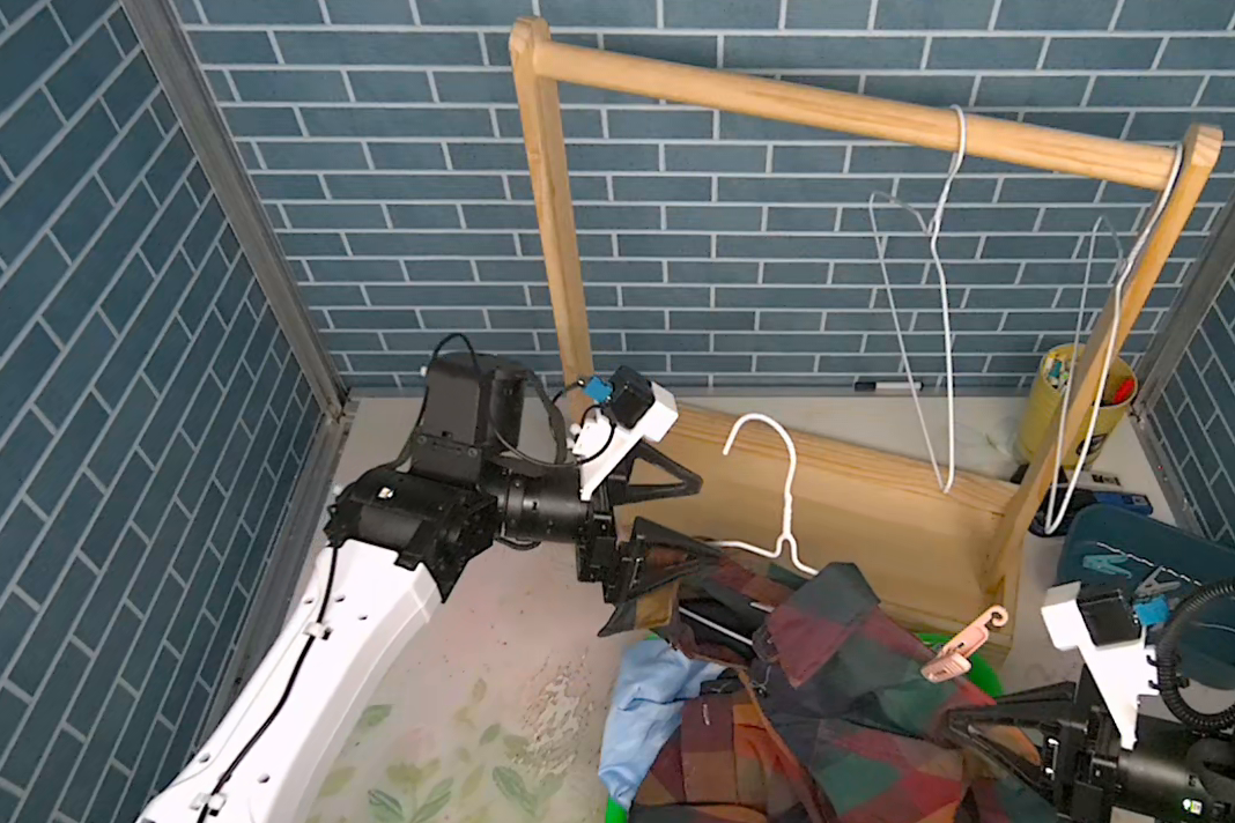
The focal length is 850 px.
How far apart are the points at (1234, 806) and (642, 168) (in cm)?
83.8
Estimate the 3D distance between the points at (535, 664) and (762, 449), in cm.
40.9
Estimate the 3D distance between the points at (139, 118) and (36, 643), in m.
0.52
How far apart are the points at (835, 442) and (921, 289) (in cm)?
23.2
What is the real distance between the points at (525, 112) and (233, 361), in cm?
54.5
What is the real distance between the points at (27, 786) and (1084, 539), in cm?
108.8
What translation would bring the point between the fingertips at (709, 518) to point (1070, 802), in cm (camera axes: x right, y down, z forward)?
20.8, 15.5, -16.3
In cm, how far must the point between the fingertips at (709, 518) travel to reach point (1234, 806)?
37.3
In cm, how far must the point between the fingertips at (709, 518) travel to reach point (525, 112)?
38.3
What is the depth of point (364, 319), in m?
1.17
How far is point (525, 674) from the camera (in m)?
0.96
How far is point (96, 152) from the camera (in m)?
0.80
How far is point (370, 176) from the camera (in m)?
1.01
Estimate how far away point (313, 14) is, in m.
0.87
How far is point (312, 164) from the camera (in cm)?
99.3
